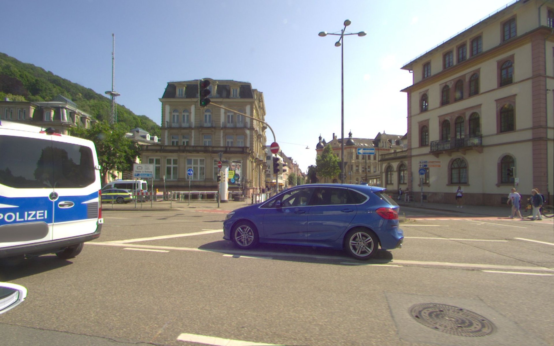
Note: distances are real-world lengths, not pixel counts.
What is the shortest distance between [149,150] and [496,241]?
3911cm

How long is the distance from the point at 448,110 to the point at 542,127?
28.5 ft

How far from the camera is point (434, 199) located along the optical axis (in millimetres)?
30242

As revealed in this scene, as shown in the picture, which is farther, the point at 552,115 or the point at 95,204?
the point at 552,115

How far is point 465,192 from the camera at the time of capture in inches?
1050

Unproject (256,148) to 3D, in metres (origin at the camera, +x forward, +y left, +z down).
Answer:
(51.13, 3.72, -5.25)

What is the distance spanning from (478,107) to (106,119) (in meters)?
45.7

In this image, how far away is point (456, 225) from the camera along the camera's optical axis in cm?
1218

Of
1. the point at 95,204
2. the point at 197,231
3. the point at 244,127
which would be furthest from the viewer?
the point at 244,127

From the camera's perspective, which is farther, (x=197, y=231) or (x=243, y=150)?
(x=243, y=150)

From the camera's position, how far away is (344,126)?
2046 cm

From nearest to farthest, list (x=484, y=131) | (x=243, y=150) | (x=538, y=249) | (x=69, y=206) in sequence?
(x=69, y=206)
(x=538, y=249)
(x=484, y=131)
(x=243, y=150)

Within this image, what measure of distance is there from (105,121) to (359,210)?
45.1 m

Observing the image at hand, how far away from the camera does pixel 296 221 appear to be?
20.4 feet

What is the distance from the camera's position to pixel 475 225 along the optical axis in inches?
478

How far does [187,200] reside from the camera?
3070 cm

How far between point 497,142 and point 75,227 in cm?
2967

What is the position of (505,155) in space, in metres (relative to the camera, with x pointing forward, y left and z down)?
(23.52, -18.98, -1.82)

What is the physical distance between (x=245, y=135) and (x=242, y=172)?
26.0 feet

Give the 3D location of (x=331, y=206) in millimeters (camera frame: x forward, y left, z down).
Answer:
(6047, -1165, 572)

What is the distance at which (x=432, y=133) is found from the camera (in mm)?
30731

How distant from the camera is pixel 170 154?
39.3 m
